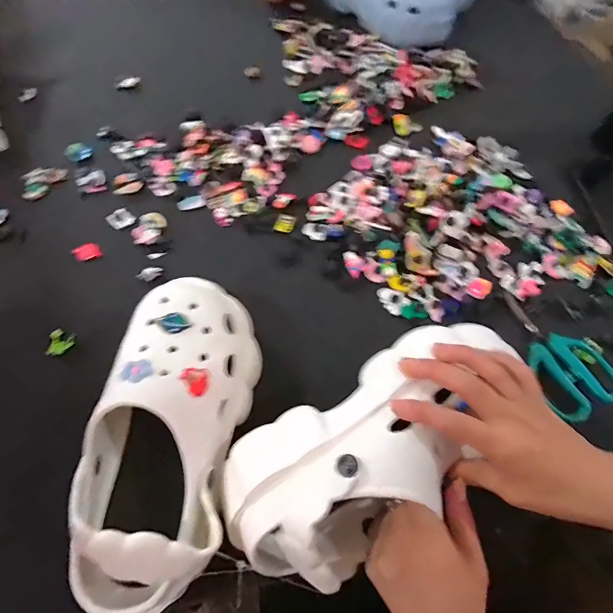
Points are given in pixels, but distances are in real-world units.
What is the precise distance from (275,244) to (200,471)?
0.276 metres

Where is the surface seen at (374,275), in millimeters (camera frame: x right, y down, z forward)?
(82, -37, 453)

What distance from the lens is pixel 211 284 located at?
0.385 m

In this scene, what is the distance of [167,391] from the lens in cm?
28.9

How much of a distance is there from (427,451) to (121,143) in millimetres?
545

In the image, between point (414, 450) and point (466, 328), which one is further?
point (466, 328)

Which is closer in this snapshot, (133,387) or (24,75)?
(133,387)

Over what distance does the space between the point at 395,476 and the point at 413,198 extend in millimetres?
352

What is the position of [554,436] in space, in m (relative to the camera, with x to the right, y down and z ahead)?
(0.171, 0.090, 0.261)

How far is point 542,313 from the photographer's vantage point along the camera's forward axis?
1.456 ft

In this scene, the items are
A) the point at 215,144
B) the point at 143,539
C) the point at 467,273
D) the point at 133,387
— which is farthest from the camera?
the point at 215,144

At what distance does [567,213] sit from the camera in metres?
0.512

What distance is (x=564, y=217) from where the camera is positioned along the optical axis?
0.498 m

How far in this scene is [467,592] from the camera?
0.253 meters

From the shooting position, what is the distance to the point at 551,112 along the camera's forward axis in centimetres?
76.2

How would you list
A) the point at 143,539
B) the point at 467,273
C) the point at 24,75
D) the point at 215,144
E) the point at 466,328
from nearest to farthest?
the point at 143,539
the point at 466,328
the point at 467,273
the point at 215,144
the point at 24,75

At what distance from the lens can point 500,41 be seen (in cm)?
77.5

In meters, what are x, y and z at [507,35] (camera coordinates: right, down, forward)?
(0.406, -0.547, 0.763)

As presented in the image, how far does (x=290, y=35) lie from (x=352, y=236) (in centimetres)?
45.6

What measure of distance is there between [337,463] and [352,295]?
0.224m

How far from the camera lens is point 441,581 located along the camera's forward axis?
0.815 feet

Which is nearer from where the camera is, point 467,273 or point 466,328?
point 466,328

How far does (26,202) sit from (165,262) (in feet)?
0.662
